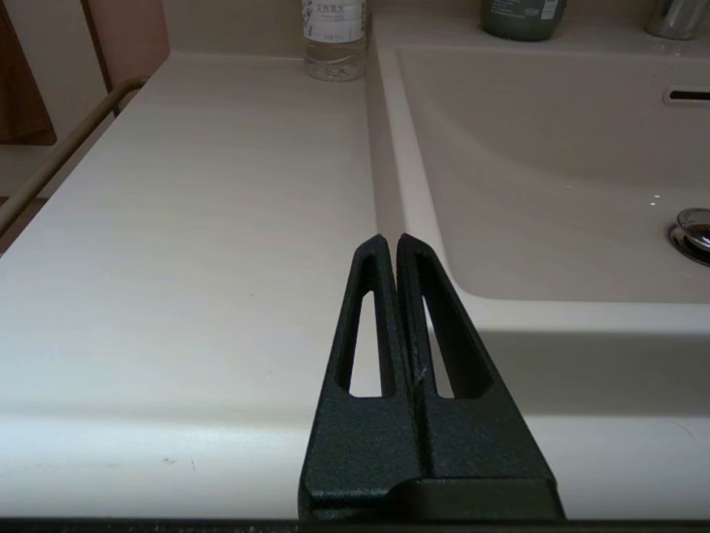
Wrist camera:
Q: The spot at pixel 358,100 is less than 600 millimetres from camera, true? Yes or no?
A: yes
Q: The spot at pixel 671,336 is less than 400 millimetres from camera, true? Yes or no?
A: yes
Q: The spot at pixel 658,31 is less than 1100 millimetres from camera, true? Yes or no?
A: yes
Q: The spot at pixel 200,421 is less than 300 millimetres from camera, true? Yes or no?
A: yes
